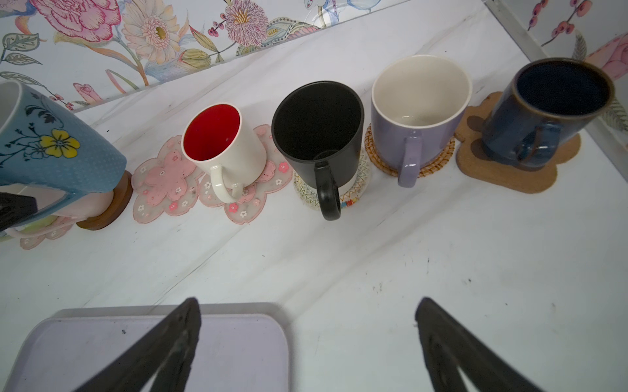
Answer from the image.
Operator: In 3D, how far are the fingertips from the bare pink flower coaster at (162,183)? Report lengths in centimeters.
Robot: 37.0 cm
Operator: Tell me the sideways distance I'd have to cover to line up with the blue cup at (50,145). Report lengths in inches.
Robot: 9.0 in to the left
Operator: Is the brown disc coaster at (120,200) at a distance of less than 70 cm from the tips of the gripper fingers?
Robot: yes
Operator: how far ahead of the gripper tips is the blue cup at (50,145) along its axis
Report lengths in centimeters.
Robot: 13.2 cm
